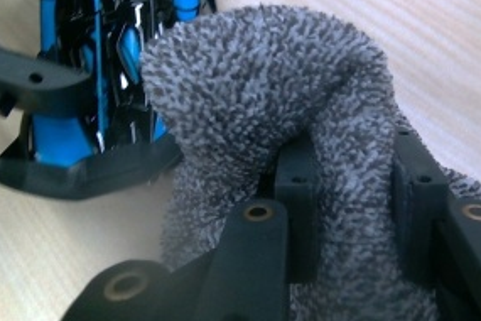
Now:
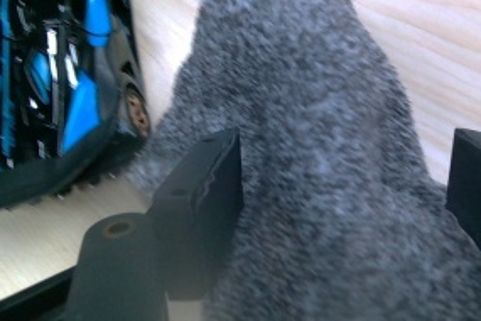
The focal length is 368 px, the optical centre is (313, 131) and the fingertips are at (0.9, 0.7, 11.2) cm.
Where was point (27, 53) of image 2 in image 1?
[120, 29]
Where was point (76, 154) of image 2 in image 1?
[171, 142]
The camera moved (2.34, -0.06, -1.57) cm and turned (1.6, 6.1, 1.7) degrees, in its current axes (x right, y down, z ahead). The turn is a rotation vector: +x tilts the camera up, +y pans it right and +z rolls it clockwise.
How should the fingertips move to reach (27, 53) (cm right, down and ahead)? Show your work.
In image 1: (120, 29)
Lens distortion: small
Corrected for the turn = (120, 29) rotated by (-1.6, -6.1, -1.7) degrees = (66, 40)
Disparity in x = 66 − 27 = 39 px
Pixels from centre = 66 − 313 = -247 px
Depth = (focal length × move right − pixels from centre × move ahead) / disparity = (368 × 2.34 − (-247) × (-1.57)) / 39 = (861.12 − 387.79) / 39 = 473.33 / 39 = 12.1 cm
Right of the camera = (x − centre x) × depth / focal length = (27 − 313) × 12.1 / 368 = -9.4 cm
Down from the camera = (y − centre y) × depth / focal length = (53 − 131) × 12.1 / 368 = -2.6 cm
From the fingertips = (right, down, depth) − fingertips = (-9.4, -2.6, 12.1) − (0.9, 0.7, 11.2) = (-10.3, -3.3, 0.9) cm
Between the fingers? no
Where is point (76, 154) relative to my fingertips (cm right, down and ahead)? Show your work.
In image 1: (171, 142)
Lens distortion: small
Corrected for the turn = (171, 142) rotated by (-1.6, -6.1, -1.7) degrees = (124, 158)
Disparity in x = 124 − 76 = 48 px
Pixels from centre = 124 − 313 = -189 px
Depth = (focal length × move right − pixels from centre × move ahead) / disparity = (368 × 2.34 − (-189) × (-1.57)) / 48 = (861.12 − 296.73) / 48 = 564.39 / 48 = 11.8 cm
Right of the camera = (x − centre x) × depth / focal length = (76 − 313) × 11.8 / 368 = -7.6 cm
Down from the camera = (y − centre y) × depth / focal length = (154 − 131) × 11.8 / 368 = 0.7 cm
From the fingertips = (right, down, depth) − fingertips = (-7.6, 0.7, 11.8) − (0.9, 0.7, 11.2) = (-8.5, 0.0, 0.6) cm
Between the fingers? no
